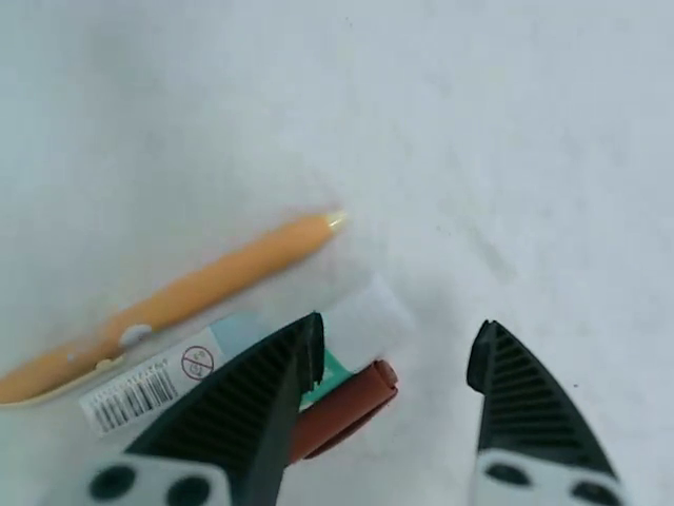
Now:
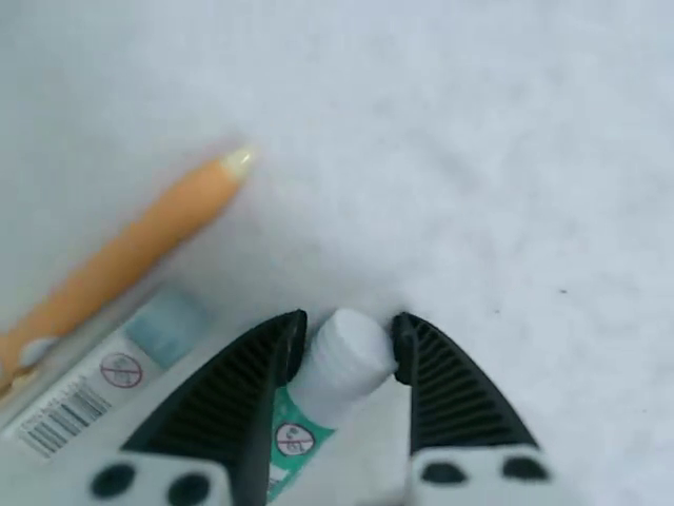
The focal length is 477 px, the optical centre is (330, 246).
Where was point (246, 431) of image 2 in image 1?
on the gripper
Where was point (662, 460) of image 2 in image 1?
out of view
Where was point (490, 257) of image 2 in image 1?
hidden
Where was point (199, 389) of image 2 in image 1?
on the gripper
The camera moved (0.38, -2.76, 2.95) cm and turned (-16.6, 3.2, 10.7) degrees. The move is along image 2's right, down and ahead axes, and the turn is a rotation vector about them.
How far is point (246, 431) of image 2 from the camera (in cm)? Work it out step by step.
In image 1: it moves with the camera, so can't triangulate
Depth by eye: about 8.8 cm
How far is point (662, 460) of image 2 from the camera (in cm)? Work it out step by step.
In image 1: out of view, so can't triangulate
Depth by eye: about 15.7 cm
